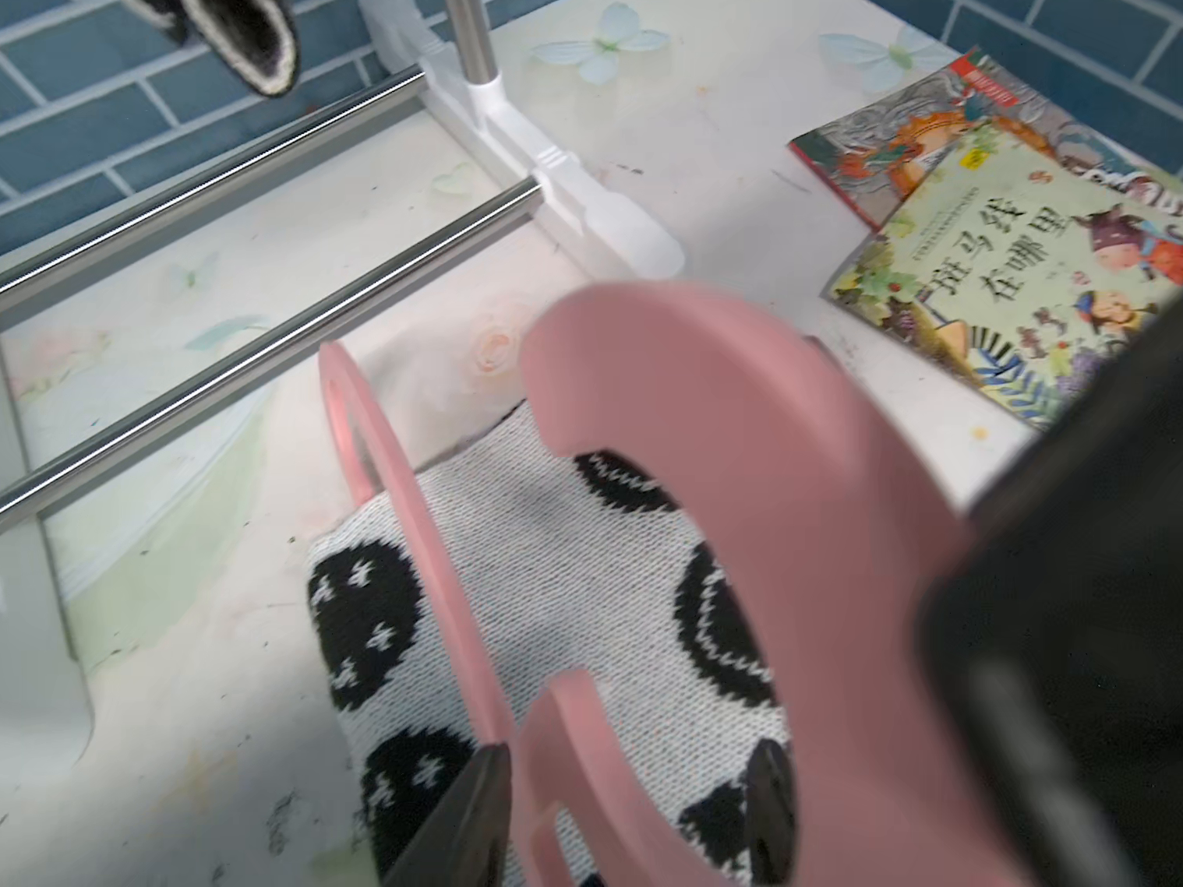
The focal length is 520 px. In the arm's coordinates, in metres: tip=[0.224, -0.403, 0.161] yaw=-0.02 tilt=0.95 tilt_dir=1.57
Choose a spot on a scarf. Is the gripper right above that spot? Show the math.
Scarf: at (592, 551)
Going straight down, the gripper lands at: (635, 744)
Gap right in the picture ≈ -0.016 m
Gap up in the picture ≈ 0.062 m
Picture right, in the arm's axes = (cos(yaw), sin(yaw)) = (cos(-0.02), sin(-0.02)) = (1.000, -0.020)
Picture up, in the arm's axes = (-sin(yaw), cos(yaw)) = (0.020, 1.000)
Move = gap right · picture right + gap up · picture up = -0.016 · (1.000, -0.020) + 0.062 · (0.020, 1.000) = (-0.015, 0.062) m
Target = tip + move = (0.224, -0.403) + (-0.015, 0.062) = (0.209, -0.341) m
Distance to move = √((-0.015)² + 0.062²) = 0.064 m
Lined up (within 0.02 m)? 0.064 ≥ 0.02, so no
